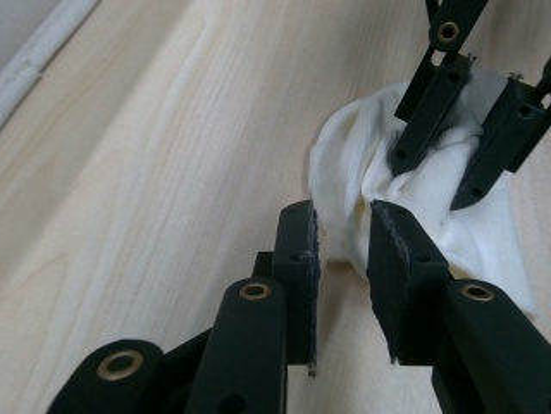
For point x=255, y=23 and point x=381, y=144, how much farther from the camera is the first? 5.9 centimetres.
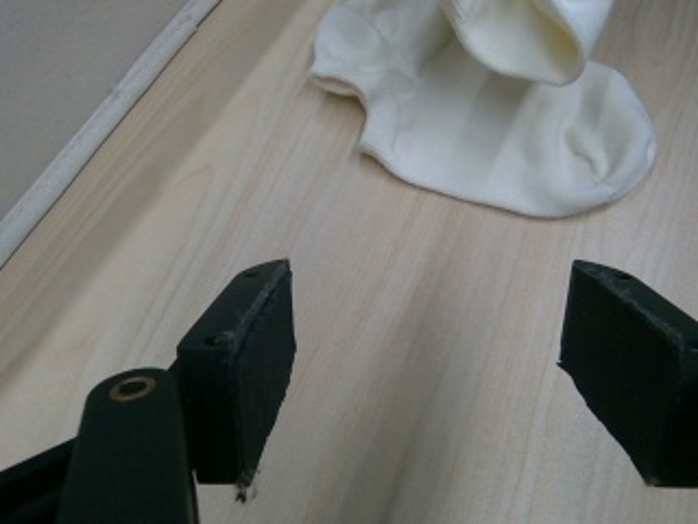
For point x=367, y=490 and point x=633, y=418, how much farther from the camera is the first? 7.9 centimetres.
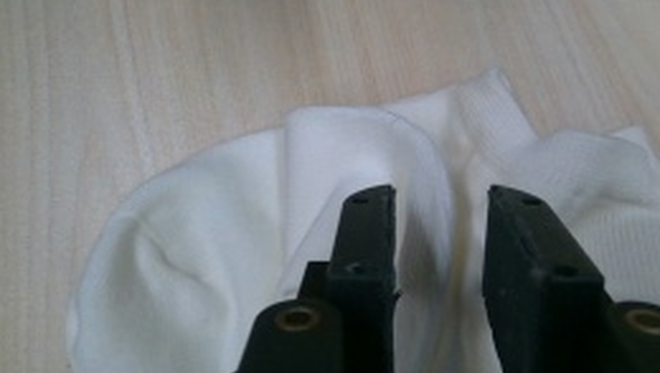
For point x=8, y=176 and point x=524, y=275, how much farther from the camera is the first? 8.5 centimetres.
